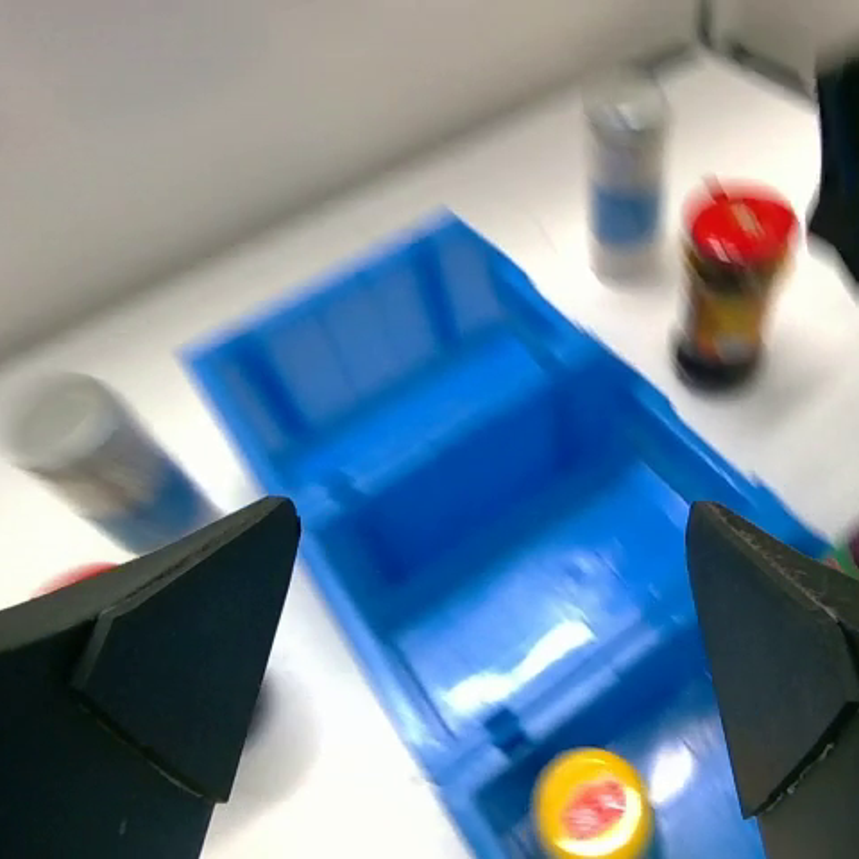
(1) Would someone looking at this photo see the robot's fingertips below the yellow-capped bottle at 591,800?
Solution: No.
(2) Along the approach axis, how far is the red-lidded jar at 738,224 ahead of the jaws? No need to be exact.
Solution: About 11 inches, forward only.
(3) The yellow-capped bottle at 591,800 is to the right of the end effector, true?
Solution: yes
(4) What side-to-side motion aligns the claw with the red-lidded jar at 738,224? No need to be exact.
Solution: 5 inches right, roughly.
